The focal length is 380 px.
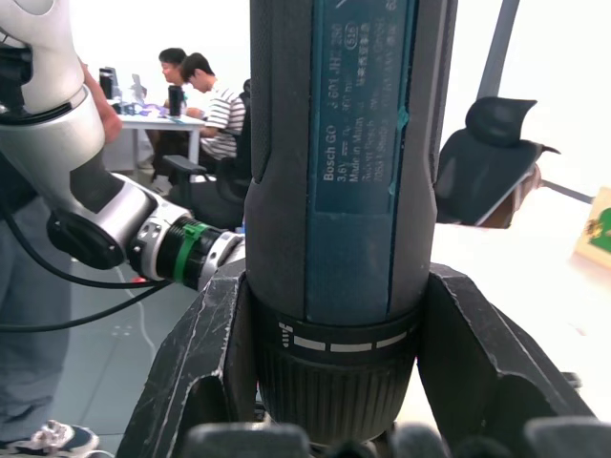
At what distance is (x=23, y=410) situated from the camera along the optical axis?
84.0 cm

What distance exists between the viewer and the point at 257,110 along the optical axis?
67mm

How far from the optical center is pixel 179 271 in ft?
0.972

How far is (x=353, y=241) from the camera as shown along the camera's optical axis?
65 mm

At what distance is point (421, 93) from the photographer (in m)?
0.062

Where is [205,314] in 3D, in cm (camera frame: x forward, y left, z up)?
(6.7, 1.9, -1.6)

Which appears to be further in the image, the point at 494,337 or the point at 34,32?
the point at 34,32

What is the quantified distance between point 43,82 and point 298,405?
0.250 metres

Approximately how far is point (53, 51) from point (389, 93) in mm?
244

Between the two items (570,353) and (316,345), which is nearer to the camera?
(316,345)

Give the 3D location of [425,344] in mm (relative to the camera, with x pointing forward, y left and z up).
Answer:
(81, -25, -26)

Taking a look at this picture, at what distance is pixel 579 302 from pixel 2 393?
43.23 inches

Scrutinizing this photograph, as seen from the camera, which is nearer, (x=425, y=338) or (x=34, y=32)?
(x=425, y=338)

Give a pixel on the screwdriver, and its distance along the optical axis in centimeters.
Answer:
(334, 190), 6.3 centimeters

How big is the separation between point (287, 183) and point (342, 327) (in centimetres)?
2.8

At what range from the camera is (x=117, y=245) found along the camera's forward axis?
0.945 ft

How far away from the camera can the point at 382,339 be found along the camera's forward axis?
0.073m

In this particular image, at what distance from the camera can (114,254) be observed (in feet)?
0.960
